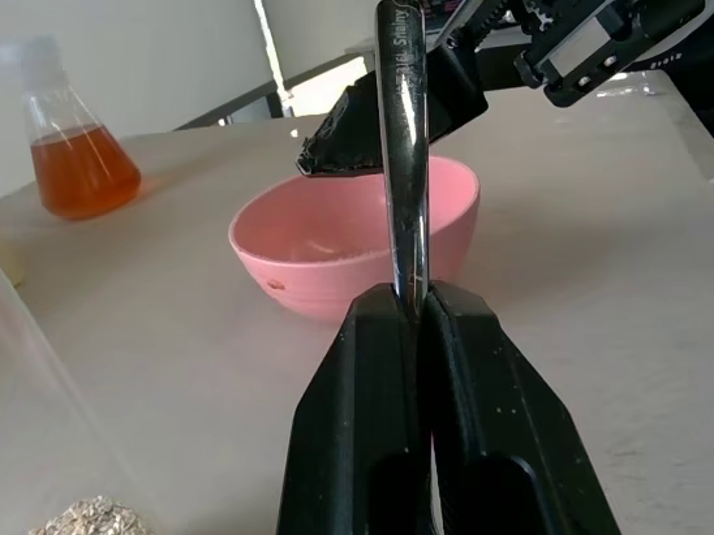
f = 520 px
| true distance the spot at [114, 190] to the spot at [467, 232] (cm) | 38.8 |
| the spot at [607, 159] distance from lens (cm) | 36.5 |
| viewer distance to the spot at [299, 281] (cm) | 22.1 |
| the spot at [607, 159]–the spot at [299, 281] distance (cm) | 26.3 |
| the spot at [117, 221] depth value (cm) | 44.9 |
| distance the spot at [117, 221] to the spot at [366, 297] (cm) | 42.1 |
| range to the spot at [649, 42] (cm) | 13.9 |
